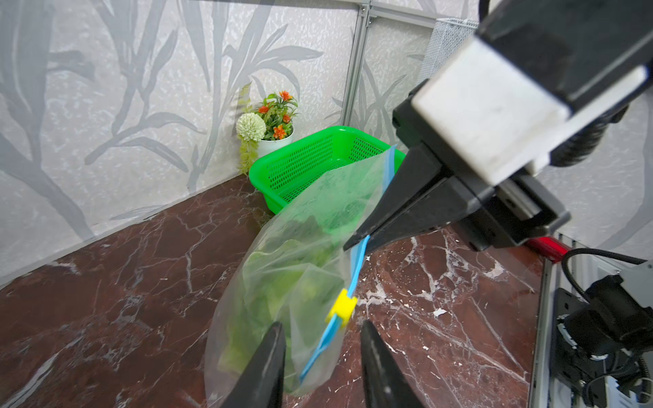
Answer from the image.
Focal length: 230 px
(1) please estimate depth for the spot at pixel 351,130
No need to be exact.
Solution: 687 mm
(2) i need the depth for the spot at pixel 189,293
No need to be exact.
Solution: 390 mm
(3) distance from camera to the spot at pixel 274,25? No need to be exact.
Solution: 539 mm
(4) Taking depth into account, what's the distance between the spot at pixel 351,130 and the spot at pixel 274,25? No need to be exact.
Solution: 311 mm
